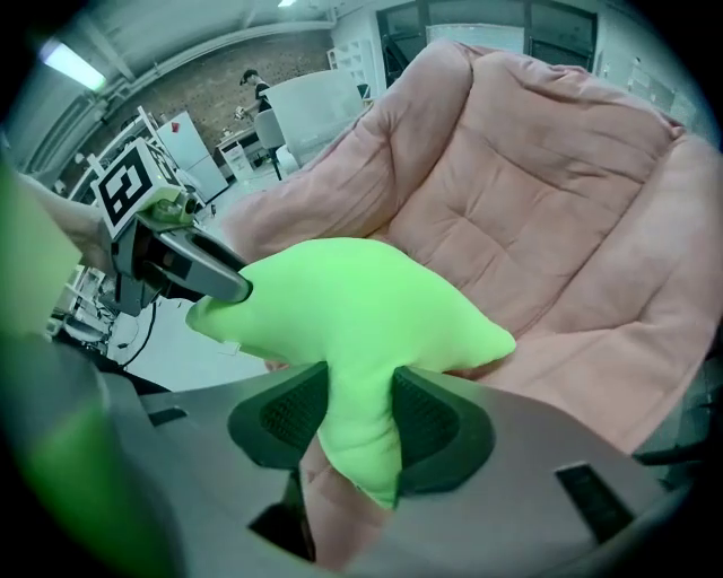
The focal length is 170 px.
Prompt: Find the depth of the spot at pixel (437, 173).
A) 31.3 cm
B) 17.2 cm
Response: A

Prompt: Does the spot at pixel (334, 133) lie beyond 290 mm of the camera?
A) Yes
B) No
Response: A

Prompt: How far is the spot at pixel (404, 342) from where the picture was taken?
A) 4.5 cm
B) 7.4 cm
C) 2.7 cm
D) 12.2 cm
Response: D

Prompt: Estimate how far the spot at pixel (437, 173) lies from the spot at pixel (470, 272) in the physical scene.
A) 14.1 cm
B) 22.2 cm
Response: B

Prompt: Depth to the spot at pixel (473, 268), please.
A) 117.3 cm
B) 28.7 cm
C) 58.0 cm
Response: B

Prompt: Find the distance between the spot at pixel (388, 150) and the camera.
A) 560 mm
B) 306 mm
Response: B

